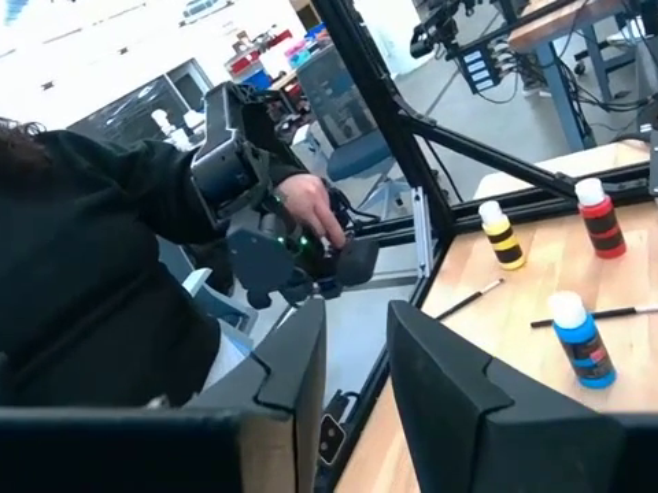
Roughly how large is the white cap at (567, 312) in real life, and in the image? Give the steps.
Actual size ≈ 3.2 cm
Opposite edges: (561, 292), (573, 327)
Size in the image = √((573 - 561)² + (327 - 292)²) = 37 px
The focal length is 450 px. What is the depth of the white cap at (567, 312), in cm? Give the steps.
Distance = focal length · actual size / size in the image = 450 · 3.2 / 37 = 38.9 cm
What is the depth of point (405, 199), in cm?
303.1
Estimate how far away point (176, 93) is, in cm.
481.1
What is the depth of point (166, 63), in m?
4.732
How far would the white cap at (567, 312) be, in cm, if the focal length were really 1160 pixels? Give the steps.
Distance = focal length · actual size / size in the image = 1160 · 3.2 / 37 = 100.3 cm
